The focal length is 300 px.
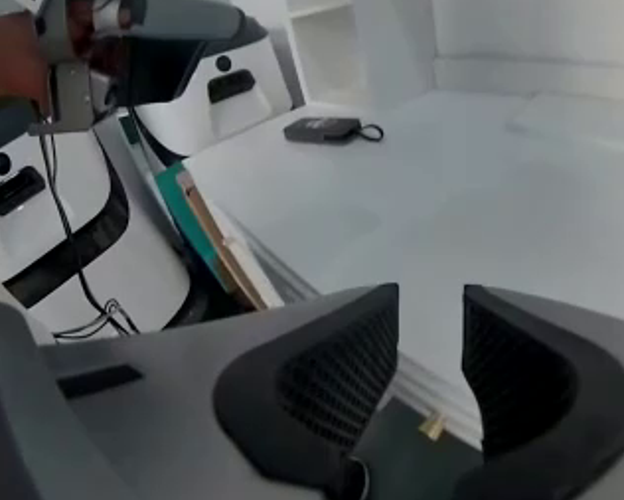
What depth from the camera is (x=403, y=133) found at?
0.499 metres

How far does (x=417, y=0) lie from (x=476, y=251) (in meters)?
0.619

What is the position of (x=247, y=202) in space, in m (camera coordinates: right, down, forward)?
(-0.101, -0.070, 0.489)

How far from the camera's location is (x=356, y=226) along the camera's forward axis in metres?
0.360

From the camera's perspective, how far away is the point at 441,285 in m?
0.259

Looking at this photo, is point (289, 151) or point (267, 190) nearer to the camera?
point (267, 190)

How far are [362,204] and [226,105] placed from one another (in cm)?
79.8

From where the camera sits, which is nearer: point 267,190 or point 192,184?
point 267,190

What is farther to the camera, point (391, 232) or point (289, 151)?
point (289, 151)

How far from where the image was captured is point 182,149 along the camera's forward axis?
3.166ft

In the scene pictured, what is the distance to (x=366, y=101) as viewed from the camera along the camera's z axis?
0.672m

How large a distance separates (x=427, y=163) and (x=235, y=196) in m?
0.314

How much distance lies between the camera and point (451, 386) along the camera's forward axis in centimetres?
20.2

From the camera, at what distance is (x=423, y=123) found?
50.7 centimetres

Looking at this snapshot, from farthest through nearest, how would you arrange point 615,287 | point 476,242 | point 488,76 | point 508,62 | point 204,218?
1. point 204,218
2. point 488,76
3. point 508,62
4. point 476,242
5. point 615,287

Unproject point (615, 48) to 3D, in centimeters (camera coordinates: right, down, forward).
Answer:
(52.6, -33.0, 26.0)

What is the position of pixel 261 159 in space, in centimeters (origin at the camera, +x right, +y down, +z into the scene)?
(-10.5, -17.2, 59.9)

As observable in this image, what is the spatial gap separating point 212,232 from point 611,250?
880mm

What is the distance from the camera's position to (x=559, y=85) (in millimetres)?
390

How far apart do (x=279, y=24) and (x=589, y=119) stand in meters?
1.265

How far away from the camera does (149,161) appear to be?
113.3 centimetres

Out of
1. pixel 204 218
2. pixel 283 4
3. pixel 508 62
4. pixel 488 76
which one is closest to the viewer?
pixel 508 62

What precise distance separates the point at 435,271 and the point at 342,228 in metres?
0.132
